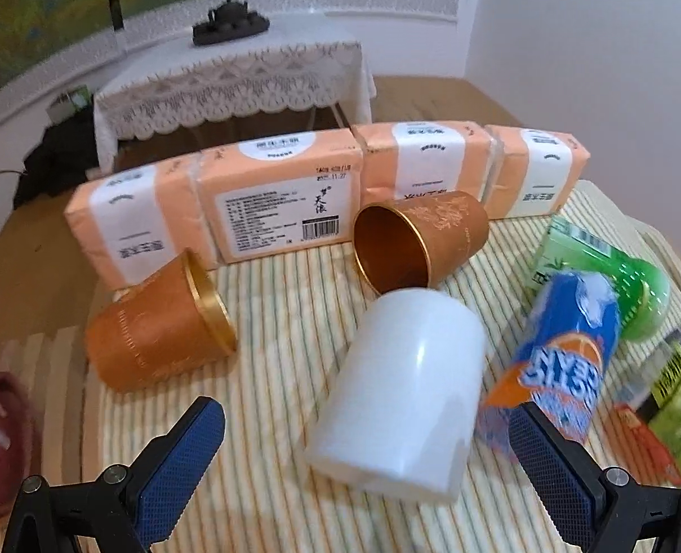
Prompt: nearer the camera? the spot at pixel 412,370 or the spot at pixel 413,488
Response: the spot at pixel 413,488

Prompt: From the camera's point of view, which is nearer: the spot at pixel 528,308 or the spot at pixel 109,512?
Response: the spot at pixel 109,512

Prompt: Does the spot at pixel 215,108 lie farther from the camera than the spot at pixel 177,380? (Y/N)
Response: Y

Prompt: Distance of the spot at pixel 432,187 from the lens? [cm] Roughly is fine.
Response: 26 cm

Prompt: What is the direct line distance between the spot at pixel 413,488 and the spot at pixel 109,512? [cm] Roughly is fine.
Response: 11 cm

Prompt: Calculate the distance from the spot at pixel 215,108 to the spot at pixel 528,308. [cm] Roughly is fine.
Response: 85 cm

